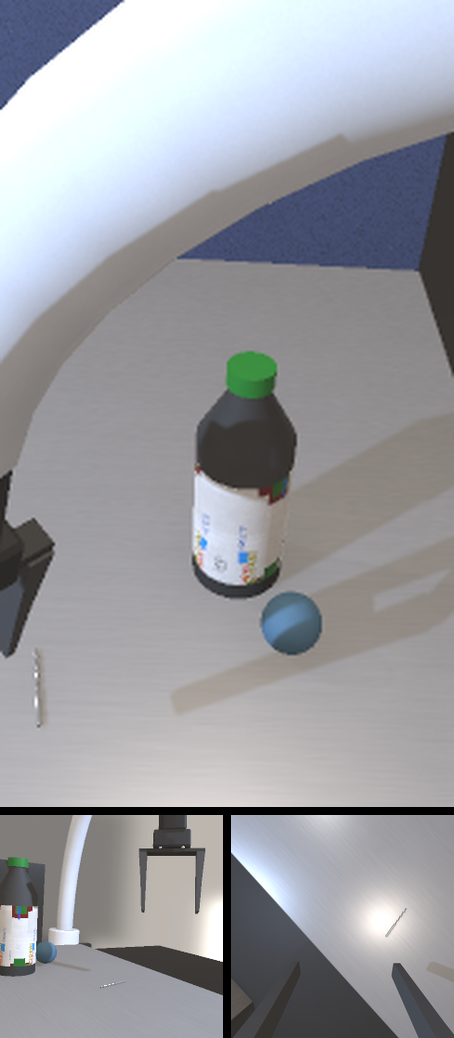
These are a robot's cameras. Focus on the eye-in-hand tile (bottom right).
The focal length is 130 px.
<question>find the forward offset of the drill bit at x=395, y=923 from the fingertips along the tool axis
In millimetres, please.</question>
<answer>110 millimetres.</answer>
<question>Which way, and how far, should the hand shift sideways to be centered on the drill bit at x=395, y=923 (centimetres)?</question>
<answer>Right by 7.6 centimetres.</answer>
